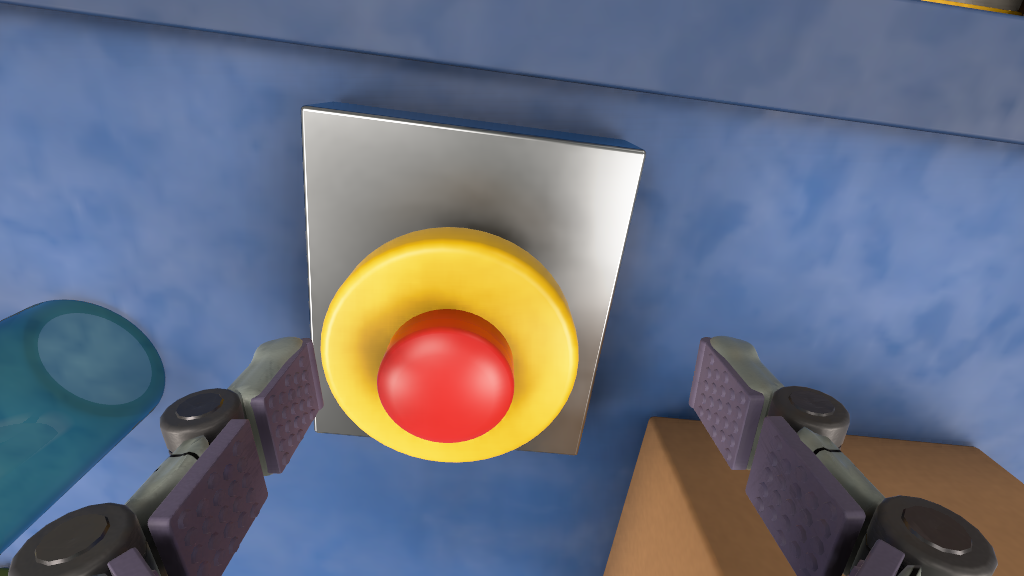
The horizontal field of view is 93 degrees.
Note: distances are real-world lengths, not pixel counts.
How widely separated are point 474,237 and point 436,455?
8.5 centimetres

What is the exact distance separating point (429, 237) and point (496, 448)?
0.084 meters

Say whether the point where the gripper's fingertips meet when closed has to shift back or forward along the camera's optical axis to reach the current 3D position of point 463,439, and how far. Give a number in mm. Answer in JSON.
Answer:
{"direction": "forward", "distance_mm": 22}

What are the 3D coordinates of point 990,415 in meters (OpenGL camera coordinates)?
(0.276, -0.074, -0.279)

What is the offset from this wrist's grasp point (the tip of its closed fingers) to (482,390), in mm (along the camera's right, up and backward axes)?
(-8, -8, -11)

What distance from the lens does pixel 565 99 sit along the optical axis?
0.208m

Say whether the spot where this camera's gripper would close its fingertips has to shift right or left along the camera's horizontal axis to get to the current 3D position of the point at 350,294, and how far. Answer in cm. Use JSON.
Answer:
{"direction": "left", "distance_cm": 5.1}

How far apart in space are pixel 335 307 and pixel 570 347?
0.259 feet

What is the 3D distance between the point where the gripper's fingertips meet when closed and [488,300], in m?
0.028

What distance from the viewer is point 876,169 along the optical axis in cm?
22.2

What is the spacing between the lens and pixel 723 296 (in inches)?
9.70

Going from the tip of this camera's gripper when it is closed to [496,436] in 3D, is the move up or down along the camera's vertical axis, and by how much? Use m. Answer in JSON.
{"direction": "down", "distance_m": 0.032}

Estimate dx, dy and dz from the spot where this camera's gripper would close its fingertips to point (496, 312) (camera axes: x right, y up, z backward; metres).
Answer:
(-0.004, 0.015, -0.021)

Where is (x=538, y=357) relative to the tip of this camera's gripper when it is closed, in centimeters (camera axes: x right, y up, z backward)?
(1.0, -0.1, -2.8)

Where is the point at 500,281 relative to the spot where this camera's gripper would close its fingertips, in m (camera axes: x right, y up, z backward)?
(-0.002, 0.025, -0.016)

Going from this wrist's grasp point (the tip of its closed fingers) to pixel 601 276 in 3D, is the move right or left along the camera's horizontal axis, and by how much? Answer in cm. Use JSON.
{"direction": "right", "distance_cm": 3.9}

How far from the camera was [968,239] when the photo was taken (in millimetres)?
236

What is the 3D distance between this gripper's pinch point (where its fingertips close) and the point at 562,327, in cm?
3.1

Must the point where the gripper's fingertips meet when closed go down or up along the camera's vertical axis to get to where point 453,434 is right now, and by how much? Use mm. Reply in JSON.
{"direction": "down", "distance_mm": 24}

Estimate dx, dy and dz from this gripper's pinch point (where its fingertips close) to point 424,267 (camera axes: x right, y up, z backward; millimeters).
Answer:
(-26, 30, -14)
